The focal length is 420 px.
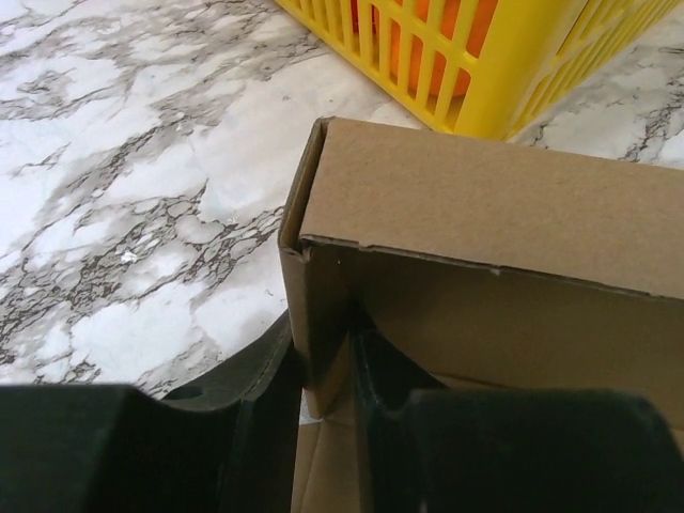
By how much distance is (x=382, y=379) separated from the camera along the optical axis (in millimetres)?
81

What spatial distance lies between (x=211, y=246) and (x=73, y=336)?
7.6cm

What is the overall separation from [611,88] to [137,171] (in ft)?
0.944

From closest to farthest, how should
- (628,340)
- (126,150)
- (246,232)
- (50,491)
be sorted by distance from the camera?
(50,491) < (628,340) < (246,232) < (126,150)

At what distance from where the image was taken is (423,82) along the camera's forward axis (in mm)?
204

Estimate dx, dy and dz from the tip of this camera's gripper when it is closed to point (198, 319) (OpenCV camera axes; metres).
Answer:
(-0.063, 0.008, 0.049)

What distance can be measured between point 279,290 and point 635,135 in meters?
0.221

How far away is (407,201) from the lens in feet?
0.226

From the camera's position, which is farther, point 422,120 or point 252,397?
point 422,120

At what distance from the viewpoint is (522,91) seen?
0.563 ft

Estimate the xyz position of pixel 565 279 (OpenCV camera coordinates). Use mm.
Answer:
(34, 3, 64)

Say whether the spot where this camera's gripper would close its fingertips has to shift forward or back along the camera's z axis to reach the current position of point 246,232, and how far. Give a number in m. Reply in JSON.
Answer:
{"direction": "forward", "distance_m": 0.068}

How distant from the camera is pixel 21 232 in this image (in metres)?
0.219

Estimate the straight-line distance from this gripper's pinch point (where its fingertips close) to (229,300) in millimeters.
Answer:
72

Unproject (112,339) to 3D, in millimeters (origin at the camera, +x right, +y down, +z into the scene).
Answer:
(-109, 36, 195)

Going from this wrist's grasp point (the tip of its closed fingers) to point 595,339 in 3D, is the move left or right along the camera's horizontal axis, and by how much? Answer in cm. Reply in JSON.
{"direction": "right", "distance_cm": 7.8}

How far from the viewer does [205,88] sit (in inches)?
10.25

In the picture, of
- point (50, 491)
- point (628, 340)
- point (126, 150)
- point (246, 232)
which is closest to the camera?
point (50, 491)

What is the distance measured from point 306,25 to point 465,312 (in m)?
0.227

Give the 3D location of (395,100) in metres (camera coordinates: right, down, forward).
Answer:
(0.031, -0.097, 0.253)

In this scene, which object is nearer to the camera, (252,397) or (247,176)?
(252,397)

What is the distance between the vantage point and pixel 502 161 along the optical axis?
73 millimetres

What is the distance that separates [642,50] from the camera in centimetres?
26.8

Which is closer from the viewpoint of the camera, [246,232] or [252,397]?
[252,397]

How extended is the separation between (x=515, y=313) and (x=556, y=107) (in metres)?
0.187

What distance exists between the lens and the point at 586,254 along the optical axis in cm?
6.4

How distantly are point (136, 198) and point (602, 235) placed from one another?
22.6 centimetres
